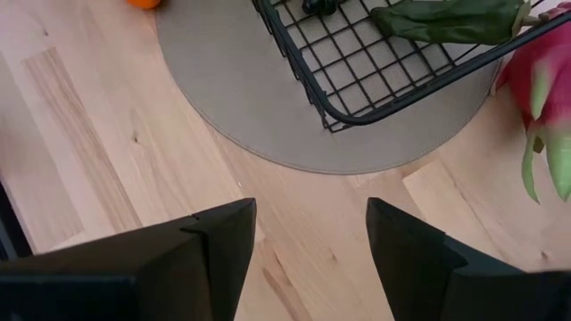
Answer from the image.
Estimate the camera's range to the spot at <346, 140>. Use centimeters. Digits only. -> 28.8
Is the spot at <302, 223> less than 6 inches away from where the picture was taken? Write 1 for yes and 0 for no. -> 0
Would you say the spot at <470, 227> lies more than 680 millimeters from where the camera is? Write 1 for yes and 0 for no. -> 0
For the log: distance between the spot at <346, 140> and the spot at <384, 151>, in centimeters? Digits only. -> 4.0
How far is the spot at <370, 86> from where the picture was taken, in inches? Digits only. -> 11.8
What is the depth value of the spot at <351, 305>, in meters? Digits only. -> 0.263
